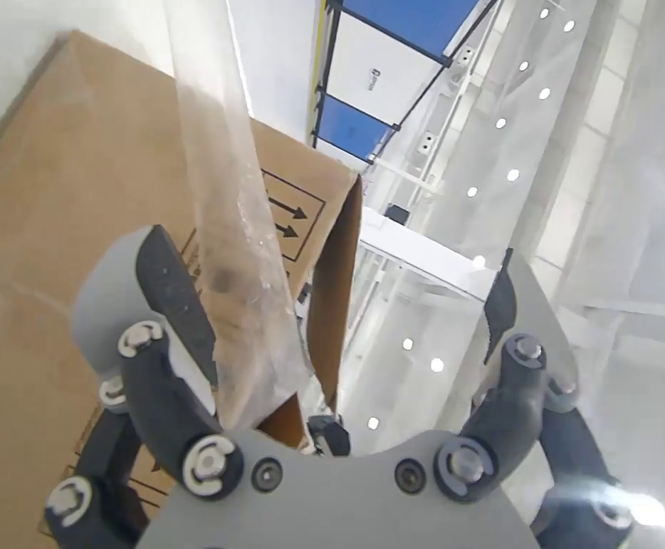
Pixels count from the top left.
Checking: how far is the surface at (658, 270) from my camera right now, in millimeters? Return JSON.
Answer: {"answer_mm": 3945}
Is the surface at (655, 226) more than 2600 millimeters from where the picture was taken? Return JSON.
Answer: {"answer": true}
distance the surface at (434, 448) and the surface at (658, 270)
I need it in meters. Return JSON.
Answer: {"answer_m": 5.570}
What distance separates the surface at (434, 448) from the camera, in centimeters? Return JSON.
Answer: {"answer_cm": 6.6}
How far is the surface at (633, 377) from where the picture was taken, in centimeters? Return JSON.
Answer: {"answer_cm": 378.7}
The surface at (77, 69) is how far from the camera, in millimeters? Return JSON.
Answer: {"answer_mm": 147}
